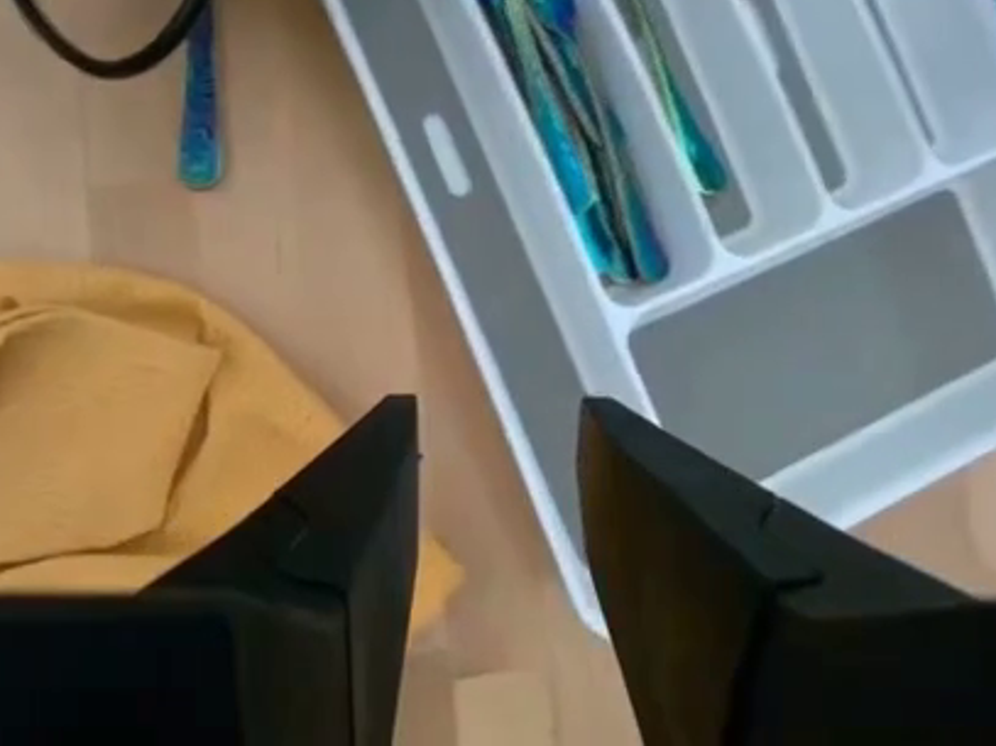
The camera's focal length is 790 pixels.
To reach the tray at pixel (872, 331), the hand has to go right.
Along where the gripper points, the separation between its tips and the tray at pixel (872, 331) is 0.282 metres.
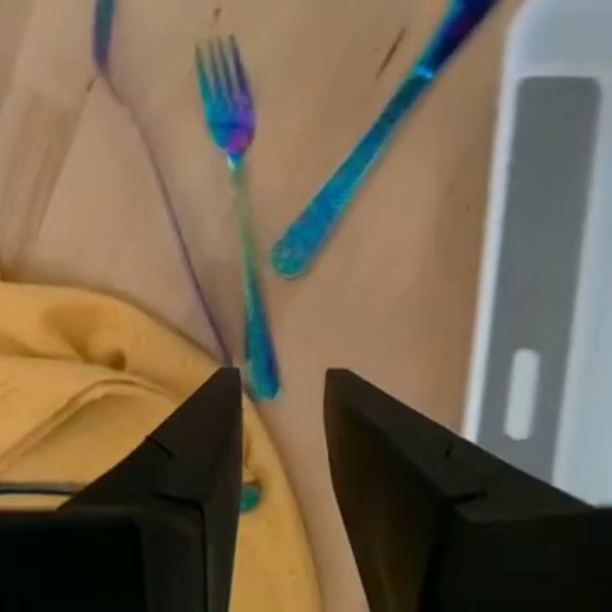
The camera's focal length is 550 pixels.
Along where the gripper points, the separation between its tips and the fork at pixel (238, 206) is 0.183 metres.
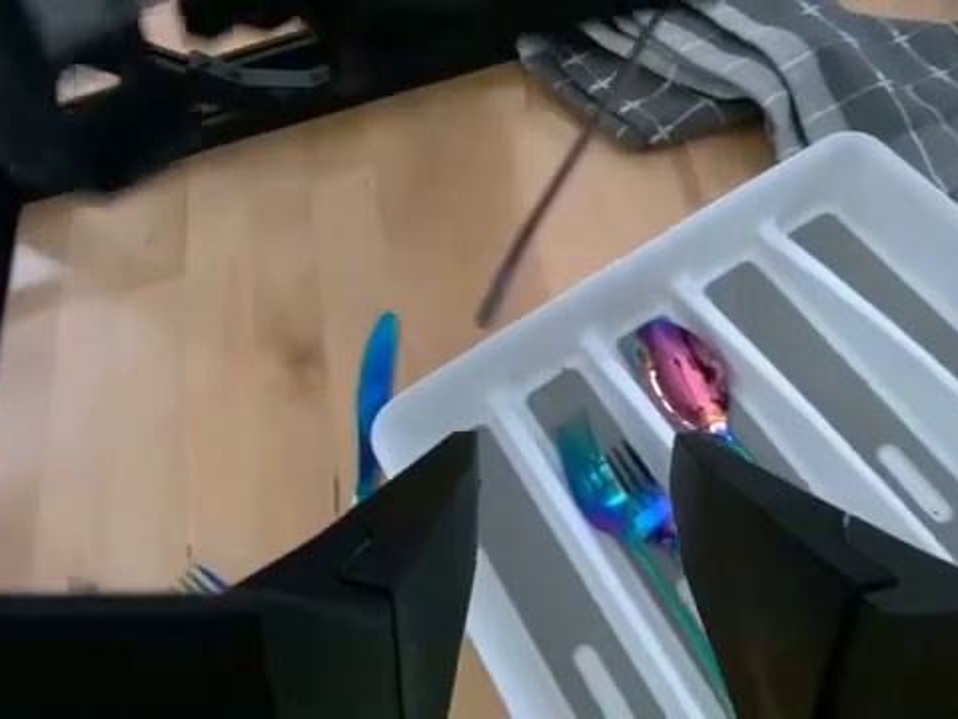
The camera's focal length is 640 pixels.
Along where the gripper points, the separation between its tips and the tray at pixel (621, 490) is 0.176 metres.
